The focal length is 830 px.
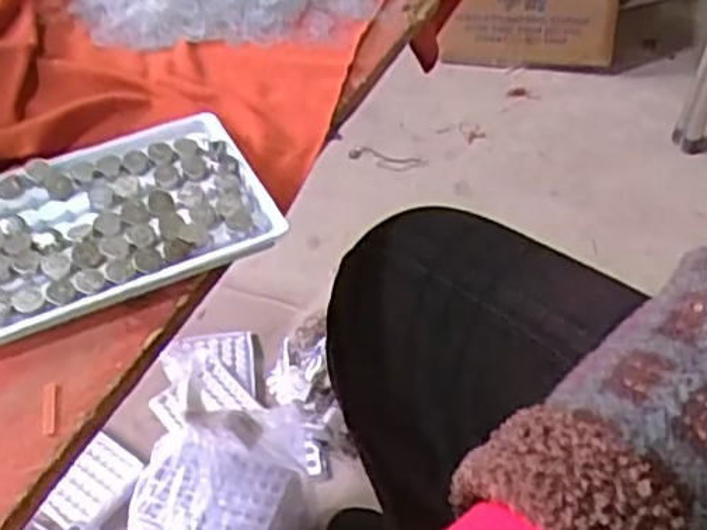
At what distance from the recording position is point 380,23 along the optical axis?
1.563 ft

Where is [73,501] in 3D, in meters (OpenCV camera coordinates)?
(-0.285, 0.241, 0.847)

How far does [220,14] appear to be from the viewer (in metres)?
0.476

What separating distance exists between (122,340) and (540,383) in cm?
19.2

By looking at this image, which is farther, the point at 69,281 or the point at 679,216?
the point at 679,216

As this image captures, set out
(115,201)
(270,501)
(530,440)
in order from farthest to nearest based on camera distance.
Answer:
(270,501)
(115,201)
(530,440)

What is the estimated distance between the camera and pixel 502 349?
39.8 cm

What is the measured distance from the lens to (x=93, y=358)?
1.011 ft

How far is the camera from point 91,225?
0.342 meters

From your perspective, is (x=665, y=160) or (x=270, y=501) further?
(x=665, y=160)

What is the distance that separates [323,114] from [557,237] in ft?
2.381

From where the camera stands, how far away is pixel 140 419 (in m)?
0.928

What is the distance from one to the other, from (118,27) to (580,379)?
326mm

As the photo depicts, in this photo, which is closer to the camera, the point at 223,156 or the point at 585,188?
the point at 223,156

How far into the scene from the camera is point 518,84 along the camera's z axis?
4.255 ft

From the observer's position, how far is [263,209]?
353 mm

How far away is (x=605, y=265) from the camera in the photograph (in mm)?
1067

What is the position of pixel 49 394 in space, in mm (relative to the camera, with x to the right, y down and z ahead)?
(-108, 46, 294)

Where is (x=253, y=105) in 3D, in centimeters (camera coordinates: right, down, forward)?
(-5.0, -8.0, 41.7)

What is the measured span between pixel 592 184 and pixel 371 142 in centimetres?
32.6

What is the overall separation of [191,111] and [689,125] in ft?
3.036

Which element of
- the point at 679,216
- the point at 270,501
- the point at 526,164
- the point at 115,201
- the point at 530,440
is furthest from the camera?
the point at 526,164

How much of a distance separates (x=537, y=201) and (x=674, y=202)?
0.571 ft
